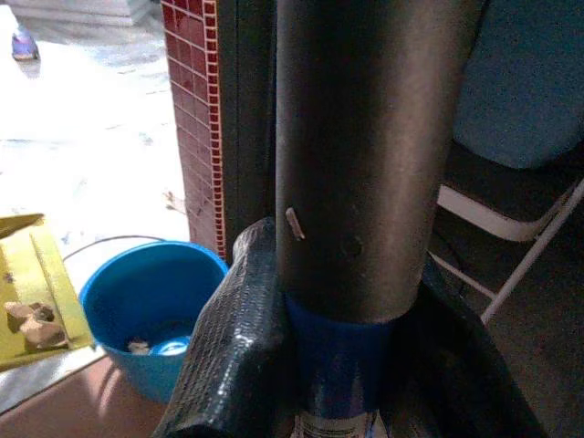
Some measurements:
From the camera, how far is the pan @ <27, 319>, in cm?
63.3 centimetres

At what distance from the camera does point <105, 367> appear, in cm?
86.7 centimetres

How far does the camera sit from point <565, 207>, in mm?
838 millimetres

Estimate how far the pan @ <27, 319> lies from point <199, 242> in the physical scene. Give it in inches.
19.5 inches

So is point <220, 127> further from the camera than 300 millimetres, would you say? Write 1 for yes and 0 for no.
1

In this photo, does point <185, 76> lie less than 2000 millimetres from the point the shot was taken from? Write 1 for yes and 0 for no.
1

